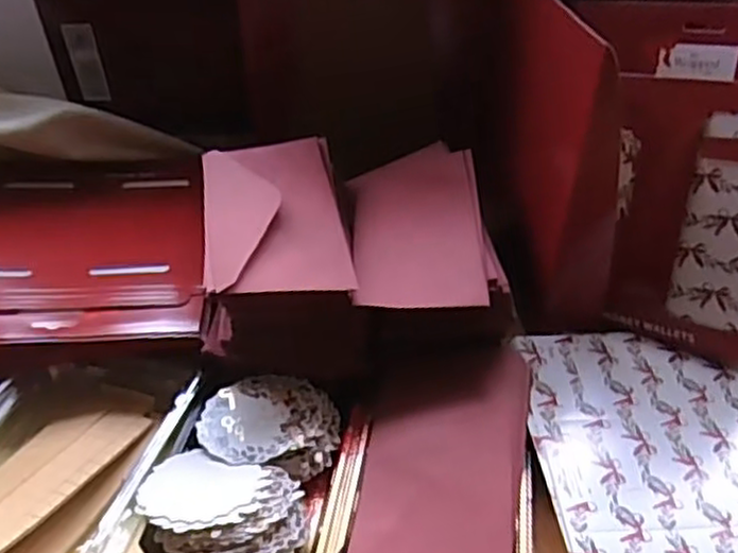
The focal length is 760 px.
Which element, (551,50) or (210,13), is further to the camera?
(210,13)

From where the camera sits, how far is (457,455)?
472 millimetres

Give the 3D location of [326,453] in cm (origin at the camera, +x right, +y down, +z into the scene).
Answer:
(-2.7, 11.5, 48.9)

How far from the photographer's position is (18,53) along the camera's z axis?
2.369 feet

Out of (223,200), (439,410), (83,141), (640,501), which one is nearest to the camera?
(640,501)

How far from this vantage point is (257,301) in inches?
20.34

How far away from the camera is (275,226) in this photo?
53.3cm

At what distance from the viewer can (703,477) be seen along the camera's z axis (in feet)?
1.473

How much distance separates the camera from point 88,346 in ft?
1.788

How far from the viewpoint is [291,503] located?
0.443 meters

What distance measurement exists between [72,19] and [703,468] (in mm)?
619

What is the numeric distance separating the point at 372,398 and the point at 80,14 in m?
0.433

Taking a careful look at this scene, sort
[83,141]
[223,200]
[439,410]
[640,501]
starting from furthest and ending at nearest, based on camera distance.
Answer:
[83,141] → [223,200] → [439,410] → [640,501]

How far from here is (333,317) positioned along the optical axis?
527 millimetres

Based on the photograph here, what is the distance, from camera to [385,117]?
0.698m

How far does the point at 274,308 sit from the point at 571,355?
0.215 metres

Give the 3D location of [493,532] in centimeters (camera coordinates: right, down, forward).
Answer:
(7.3, 14.9, 43.3)

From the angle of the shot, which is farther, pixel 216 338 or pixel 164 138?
pixel 164 138

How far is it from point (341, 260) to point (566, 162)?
0.555 feet

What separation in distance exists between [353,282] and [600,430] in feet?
0.617

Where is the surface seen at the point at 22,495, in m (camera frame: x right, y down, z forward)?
(-0.202, 0.129, 0.451)

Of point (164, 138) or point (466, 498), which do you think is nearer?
point (466, 498)

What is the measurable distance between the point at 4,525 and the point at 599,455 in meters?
0.349
